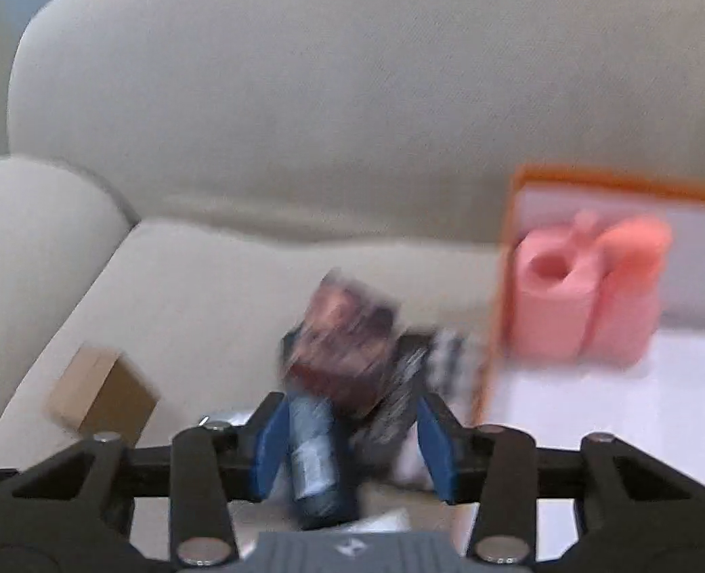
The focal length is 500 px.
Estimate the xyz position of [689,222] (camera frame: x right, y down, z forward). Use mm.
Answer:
(202, -39, 253)

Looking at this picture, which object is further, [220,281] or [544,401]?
[220,281]

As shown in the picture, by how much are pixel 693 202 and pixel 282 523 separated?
0.303 meters

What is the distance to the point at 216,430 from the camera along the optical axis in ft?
0.315

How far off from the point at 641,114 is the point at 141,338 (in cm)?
43.4

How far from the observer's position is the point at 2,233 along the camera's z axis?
490 mm

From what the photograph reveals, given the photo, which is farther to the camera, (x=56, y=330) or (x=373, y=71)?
(x=56, y=330)

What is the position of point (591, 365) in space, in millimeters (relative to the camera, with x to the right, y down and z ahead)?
(154, 51, 298)

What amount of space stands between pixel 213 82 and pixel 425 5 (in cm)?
20.4

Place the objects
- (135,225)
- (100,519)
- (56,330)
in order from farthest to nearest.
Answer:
(135,225), (56,330), (100,519)

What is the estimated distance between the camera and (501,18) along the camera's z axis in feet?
1.065

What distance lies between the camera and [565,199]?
270 millimetres

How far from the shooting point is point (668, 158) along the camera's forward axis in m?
0.321

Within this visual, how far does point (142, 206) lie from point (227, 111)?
6.84 inches

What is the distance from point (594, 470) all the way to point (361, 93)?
14.30 inches

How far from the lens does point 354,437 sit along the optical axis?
271 mm

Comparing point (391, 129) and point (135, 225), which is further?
point (135, 225)

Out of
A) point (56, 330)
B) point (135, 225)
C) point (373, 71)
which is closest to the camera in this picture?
point (373, 71)

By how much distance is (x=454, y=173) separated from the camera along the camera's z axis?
0.391 meters

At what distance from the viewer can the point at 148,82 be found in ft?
1.497

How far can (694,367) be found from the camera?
0.913 ft

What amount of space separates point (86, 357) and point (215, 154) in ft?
0.771

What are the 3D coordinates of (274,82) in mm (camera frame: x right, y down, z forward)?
(-67, -174, 407)
